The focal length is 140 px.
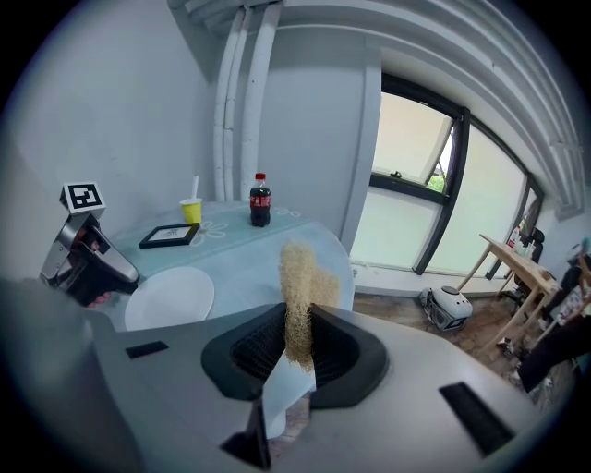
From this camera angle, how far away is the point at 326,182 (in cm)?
78.8

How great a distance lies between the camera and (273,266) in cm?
27.7

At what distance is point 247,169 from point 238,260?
0.527 meters

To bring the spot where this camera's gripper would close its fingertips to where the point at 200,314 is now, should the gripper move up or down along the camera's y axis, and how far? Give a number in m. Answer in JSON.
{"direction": "down", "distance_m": 0.053}

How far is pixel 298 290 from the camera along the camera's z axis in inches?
4.19

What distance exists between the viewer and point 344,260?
12.38 inches

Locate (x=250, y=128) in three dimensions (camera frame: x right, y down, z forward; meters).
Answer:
(-0.210, -0.501, 0.540)

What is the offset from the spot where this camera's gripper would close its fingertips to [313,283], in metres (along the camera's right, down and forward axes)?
(0.022, -0.014, 0.008)

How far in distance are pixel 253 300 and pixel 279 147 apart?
82.4cm

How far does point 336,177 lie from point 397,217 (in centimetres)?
75.3

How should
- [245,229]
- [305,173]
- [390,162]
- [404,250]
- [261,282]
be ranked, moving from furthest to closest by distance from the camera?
1. [404,250]
2. [390,162]
3. [305,173]
4. [245,229]
5. [261,282]

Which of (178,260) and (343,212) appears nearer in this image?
(178,260)

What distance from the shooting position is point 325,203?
845 mm

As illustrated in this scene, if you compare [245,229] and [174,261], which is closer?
[174,261]

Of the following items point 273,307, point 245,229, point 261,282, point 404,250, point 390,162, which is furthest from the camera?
point 404,250

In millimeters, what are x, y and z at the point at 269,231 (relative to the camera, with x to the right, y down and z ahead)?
(-80, -15, 413)

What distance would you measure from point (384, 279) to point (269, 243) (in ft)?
4.084

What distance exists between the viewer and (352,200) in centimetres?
79.4

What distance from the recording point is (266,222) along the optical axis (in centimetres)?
43.1

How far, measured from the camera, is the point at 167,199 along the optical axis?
2.106ft

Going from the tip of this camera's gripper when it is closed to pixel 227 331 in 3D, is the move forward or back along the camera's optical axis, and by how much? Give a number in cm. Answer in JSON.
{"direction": "back", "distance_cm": 4.7}

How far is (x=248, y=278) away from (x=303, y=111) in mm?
876

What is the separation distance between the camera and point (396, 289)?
1028 millimetres

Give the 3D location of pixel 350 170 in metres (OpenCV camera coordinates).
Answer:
(0.315, -0.381, 0.734)

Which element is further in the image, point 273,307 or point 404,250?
point 404,250

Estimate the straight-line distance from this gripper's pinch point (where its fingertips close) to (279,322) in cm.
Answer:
1.8

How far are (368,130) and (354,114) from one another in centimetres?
12.4
